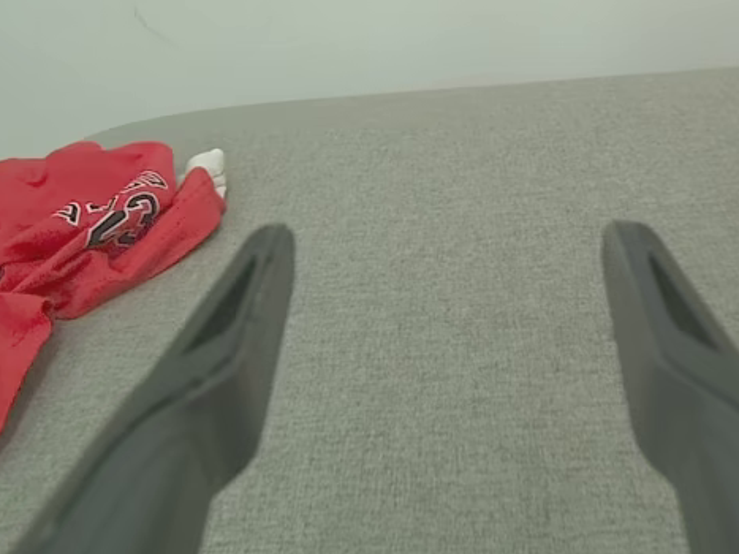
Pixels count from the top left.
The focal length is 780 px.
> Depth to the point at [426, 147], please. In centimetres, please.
41.4 cm
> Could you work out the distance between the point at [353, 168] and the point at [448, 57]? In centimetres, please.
30.0 cm
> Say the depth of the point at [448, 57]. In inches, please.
26.2 in
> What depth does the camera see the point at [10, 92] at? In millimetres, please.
740 mm
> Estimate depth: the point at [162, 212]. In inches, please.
14.8 in
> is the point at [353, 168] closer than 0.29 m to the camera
no
